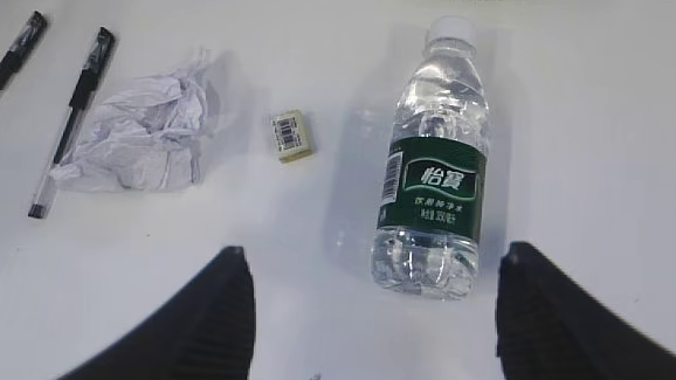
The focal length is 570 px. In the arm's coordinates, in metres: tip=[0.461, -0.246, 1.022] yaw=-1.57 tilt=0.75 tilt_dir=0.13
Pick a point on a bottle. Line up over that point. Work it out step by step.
Bottle: at (433, 174)
Where the gripper would land: (411, 303)
Gap right in the picture ≈ 0.016 m
Gap up in the picture ≈ 0.066 m
Picture right, in the arm's axes = (cos(yaw), sin(yaw)) = (cos(-1.57), sin(-1.57)) = (0.001, -1.000)
Picture up, in the arm's axes = (-sin(yaw), cos(yaw)) = (1.000, 0.001)
Move = gap right × picture right + gap up × picture up = 0.016 × (0.001, -1.000) + 0.066 × (1.000, 0.001) = (0.066, -0.016) m
Target = tip + move = (0.461, -0.246) + (0.066, -0.016) = (0.527, -0.262) m
Length of the move = √(0.066² + (-0.016)²) = 0.068 m
Lined up before the move (within 0.02 m)? 0.068 ≥ 0.02, so no
